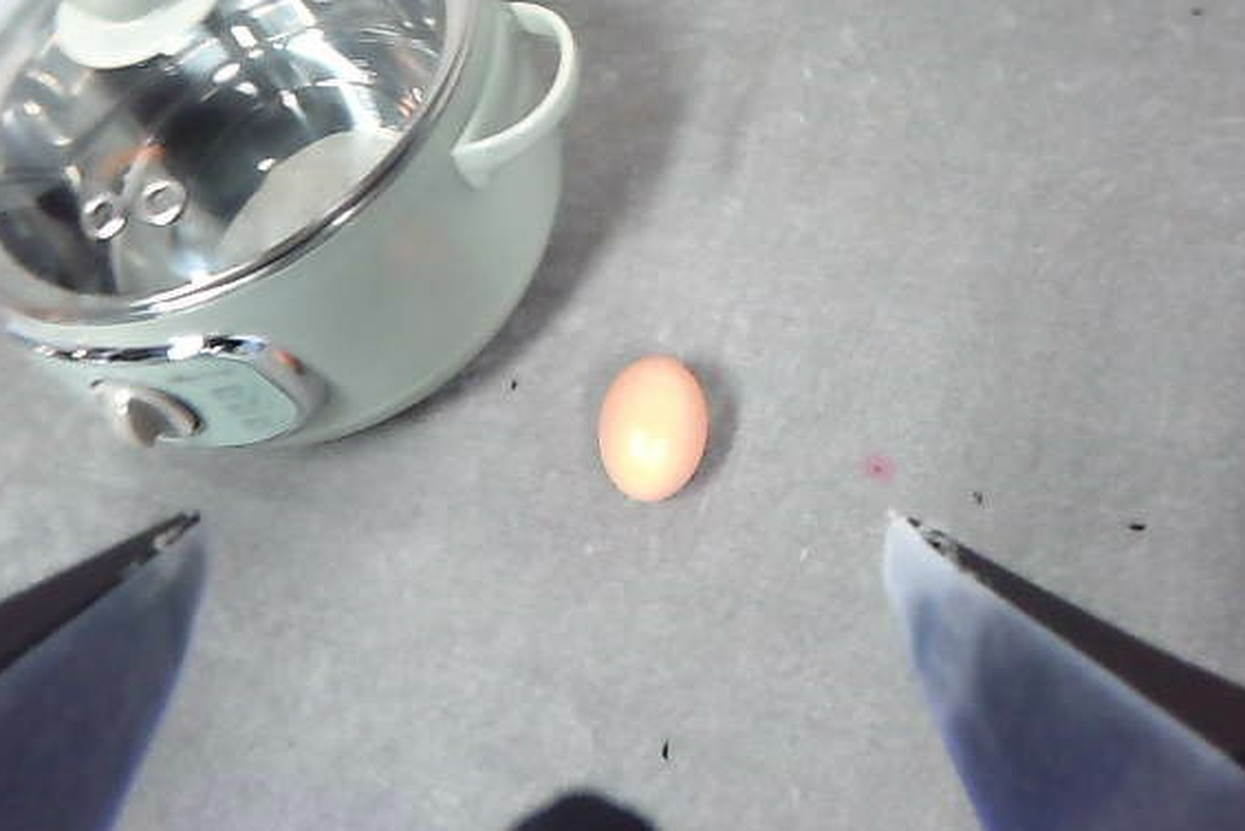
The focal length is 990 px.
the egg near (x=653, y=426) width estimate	4.2 cm
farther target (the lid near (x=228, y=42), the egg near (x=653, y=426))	The lid
